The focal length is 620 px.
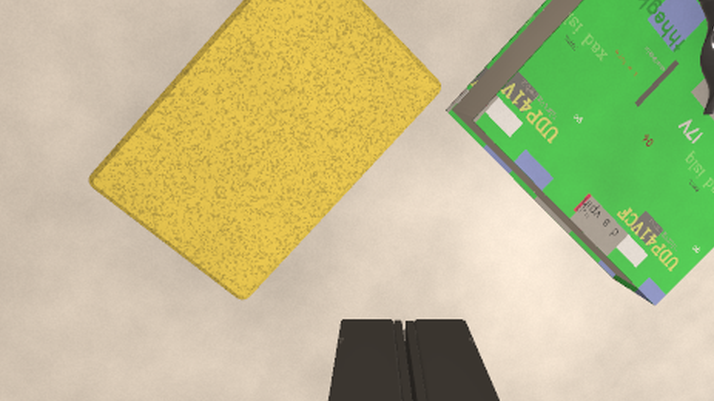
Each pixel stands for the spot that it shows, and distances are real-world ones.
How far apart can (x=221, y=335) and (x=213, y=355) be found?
10mm

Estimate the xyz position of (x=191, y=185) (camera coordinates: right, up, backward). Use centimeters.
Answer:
(-5.9, 0.5, -22.1)

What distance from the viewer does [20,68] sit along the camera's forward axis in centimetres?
22.6

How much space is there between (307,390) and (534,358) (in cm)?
11.0

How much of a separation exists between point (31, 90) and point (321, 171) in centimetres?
11.1

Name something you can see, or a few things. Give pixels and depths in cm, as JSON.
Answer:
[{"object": "book", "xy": [643, 97], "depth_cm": 24.0}, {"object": "sponge", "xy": [267, 124], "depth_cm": 22.0}]

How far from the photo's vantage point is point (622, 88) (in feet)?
0.780

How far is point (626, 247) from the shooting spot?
0.256 metres

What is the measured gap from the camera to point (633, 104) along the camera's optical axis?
0.240 m

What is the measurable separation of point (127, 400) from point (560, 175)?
0.671 feet

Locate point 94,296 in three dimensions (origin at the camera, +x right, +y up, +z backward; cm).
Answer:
(-10.7, -4.0, -25.2)

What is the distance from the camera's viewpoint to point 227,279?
232 millimetres

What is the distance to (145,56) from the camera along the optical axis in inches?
9.16

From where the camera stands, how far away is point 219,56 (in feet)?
0.694

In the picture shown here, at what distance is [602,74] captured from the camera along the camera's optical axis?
23.5 centimetres
